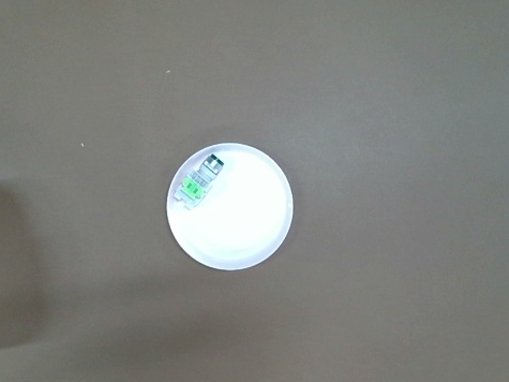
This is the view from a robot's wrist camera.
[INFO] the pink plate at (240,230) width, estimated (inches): 7.3
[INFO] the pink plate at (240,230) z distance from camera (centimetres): 62.3
